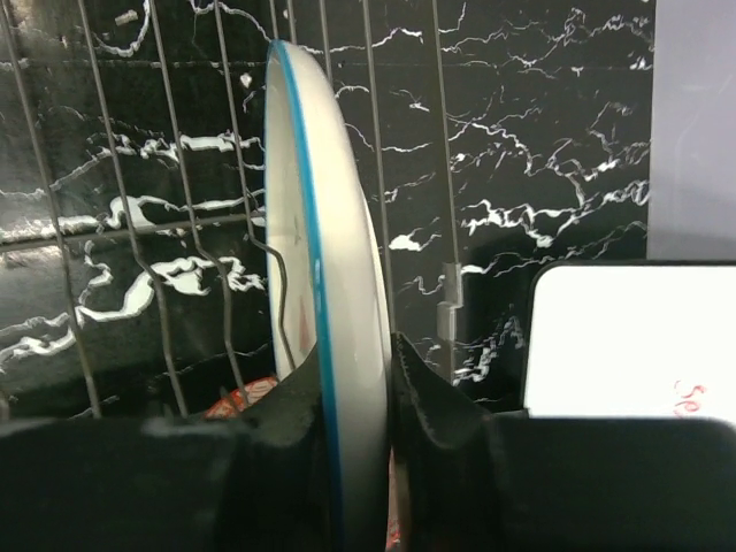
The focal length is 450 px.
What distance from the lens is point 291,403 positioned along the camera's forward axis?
0.287 ft

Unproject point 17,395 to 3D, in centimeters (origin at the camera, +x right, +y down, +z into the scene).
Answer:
(-18.4, 5.9, 23.1)

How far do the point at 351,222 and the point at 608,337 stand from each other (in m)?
0.358

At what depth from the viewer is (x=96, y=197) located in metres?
0.235

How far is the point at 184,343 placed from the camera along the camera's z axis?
0.270m

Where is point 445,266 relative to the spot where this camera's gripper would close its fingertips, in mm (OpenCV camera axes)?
(61, -31, 218)

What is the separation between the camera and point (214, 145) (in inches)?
10.27

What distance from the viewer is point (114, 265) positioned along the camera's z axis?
24.4 centimetres

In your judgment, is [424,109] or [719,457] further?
[424,109]

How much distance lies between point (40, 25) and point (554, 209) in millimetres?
399

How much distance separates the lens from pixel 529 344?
38.1cm

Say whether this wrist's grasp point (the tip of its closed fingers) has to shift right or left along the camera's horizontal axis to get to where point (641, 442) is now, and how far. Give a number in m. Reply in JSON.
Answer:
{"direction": "right", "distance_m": 0.021}

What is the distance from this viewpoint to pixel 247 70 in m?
0.264

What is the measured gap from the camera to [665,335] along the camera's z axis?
14.92 inches

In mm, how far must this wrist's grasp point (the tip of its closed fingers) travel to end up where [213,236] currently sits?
159

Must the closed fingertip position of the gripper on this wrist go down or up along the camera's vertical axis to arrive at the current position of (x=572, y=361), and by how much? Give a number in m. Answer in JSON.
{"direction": "down", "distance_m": 0.050}

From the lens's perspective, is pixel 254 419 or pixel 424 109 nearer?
pixel 254 419

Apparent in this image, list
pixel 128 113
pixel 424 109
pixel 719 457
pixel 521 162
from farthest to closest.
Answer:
pixel 521 162 → pixel 424 109 → pixel 128 113 → pixel 719 457

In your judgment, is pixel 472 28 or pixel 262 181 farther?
pixel 472 28

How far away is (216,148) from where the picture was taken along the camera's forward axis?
262 mm

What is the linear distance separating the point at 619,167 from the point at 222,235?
41.4 centimetres

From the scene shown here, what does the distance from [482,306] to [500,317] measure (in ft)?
0.092

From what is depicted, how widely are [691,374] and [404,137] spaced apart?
0.320 meters

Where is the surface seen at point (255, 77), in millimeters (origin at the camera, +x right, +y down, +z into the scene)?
(-70, -121, 267)

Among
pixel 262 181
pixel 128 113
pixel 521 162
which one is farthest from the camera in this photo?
pixel 521 162

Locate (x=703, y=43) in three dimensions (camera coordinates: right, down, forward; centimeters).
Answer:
(32.5, -23.4, 43.9)

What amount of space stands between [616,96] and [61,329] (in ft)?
1.677
